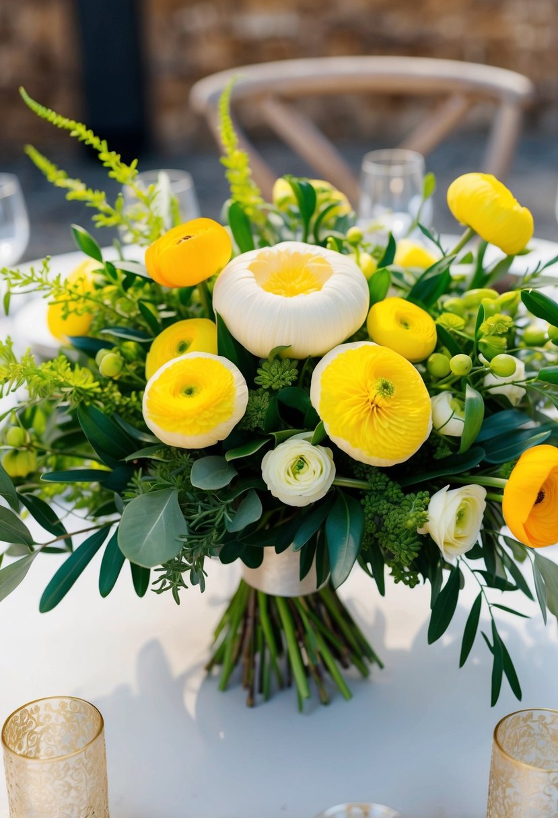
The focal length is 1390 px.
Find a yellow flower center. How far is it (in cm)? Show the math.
Pixel: (375, 401)
Edge pixels: (334, 358), (418, 447)
Apparent span = sqrt((418 - 334)^2 + (447 - 358)^2) = 122 px
True span ≈ 7.5 cm
Depth = focal length * true span / apparent span = 1390 * 7.5 / 122 = 85.5 cm
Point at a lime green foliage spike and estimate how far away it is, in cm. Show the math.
Pixel: (237, 163)
Edge pixels: (221, 94), (255, 222)
Apparent span = sqrt((255 - 221)^2 + (222 - 94)^2) = 132 px
True span ≈ 9.7 cm
Depth = focal length * true span / apparent span = 1390 * 9.7 / 132 = 102.1 cm
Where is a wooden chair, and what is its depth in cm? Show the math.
Pixel: (367, 79)
Edge pixels: (192, 105), (526, 103)
Apparent span = sqrt((526 - 192)^2 + (105 - 103)^2) = 334 px
True span ≈ 55.5 cm
Depth = focal length * true span / apparent span = 1390 * 55.5 / 334 = 231.0 cm
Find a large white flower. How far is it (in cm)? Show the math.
Pixel: (291, 299)
Edge pixels: (213, 299), (368, 297)
Apparent span = sqrt((368 - 213)^2 + (299 - 297)^2) = 155 px
True span ≈ 10.0 cm
Depth = focal length * true span / apparent span = 1390 * 10.0 / 155 = 89.7 cm
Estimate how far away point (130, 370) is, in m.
0.971
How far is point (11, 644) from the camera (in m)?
1.087
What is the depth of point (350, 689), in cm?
104.2
